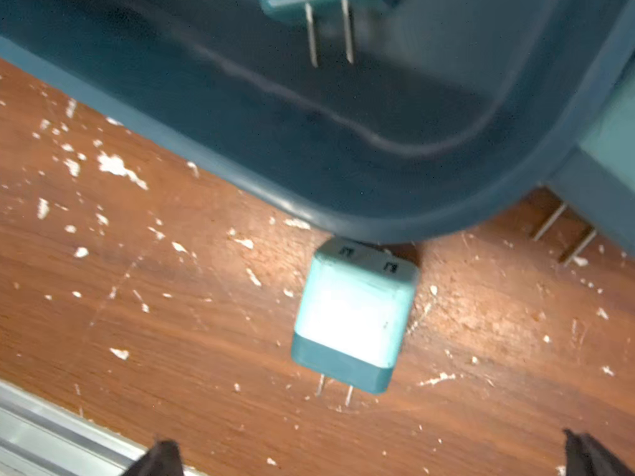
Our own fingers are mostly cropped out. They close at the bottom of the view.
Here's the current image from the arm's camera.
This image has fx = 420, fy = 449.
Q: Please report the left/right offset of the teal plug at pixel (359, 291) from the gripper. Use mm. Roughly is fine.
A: left by 2 mm
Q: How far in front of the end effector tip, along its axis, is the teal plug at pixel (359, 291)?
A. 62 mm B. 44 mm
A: A
